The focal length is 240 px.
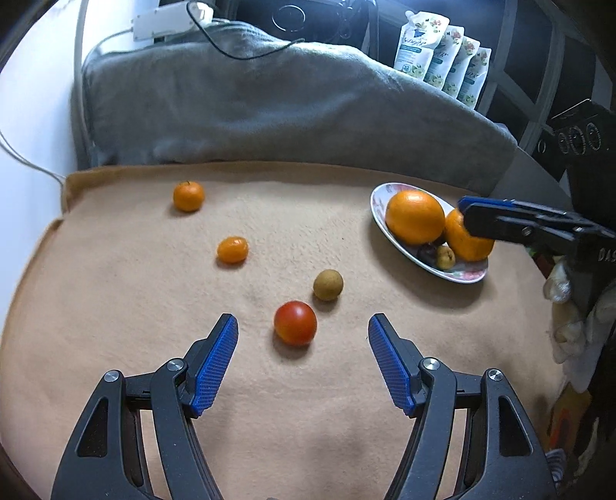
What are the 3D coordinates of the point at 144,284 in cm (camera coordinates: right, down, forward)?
(-14.0, 2.5, 17.4)

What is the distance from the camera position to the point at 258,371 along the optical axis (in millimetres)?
148

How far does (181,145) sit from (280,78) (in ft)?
0.50

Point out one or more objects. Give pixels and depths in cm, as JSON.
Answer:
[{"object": "round red tomato", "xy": [295, 322], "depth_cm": 15.4}, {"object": "tan fleece blanket", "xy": [115, 292], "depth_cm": 16.0}]

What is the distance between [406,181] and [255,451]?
1.366ft

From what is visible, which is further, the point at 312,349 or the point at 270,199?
the point at 270,199

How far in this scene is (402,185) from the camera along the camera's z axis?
316 mm

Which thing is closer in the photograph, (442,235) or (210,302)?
(210,302)

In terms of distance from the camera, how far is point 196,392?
2.50 inches

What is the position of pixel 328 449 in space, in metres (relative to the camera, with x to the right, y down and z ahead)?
(0.016, 0.125, 0.114)

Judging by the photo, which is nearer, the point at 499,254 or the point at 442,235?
the point at 442,235

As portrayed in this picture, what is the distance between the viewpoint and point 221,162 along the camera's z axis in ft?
0.96

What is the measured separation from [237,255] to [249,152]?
15.8 cm

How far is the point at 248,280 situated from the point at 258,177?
168mm

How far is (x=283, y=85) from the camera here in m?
0.24

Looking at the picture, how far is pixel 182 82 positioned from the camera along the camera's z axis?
0.670 ft

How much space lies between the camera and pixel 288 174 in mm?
316

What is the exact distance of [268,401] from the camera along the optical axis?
5.24 inches
